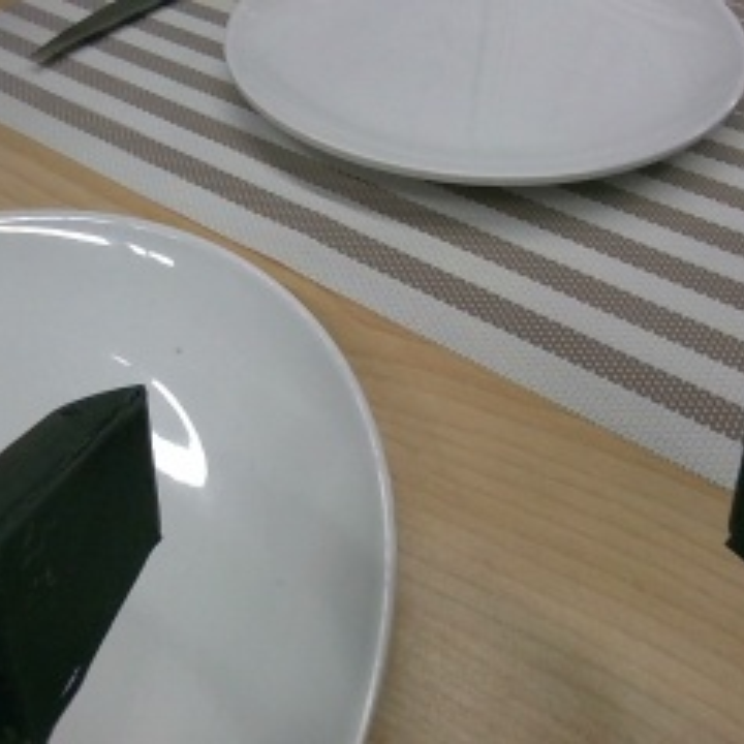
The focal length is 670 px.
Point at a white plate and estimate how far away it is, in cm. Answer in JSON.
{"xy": [463, 91], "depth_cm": 26.1}
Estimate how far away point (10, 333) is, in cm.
18.0
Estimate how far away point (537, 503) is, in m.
0.16
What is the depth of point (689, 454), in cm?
16.7
